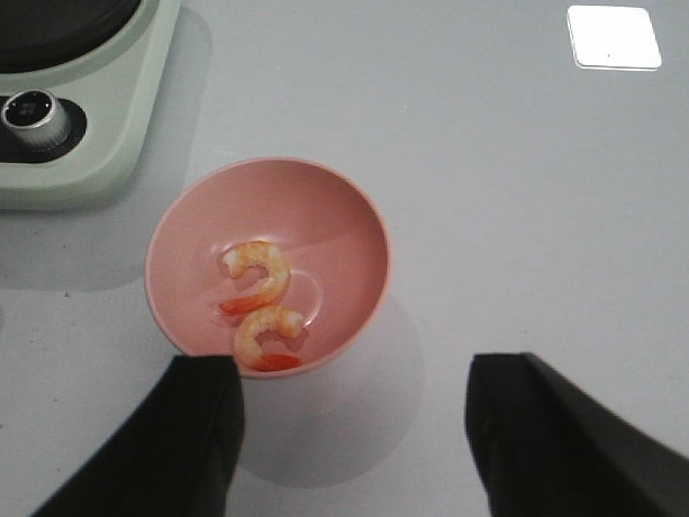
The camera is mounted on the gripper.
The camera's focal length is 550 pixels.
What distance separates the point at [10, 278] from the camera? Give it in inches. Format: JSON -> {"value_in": 14.2}
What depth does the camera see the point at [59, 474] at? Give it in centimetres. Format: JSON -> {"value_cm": 30.9}
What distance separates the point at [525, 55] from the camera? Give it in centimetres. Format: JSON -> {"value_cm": 45.1}
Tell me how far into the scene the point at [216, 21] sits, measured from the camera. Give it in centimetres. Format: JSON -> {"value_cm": 46.9}
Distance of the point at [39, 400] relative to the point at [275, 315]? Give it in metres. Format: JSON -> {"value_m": 0.145}
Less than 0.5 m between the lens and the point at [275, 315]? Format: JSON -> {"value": true}
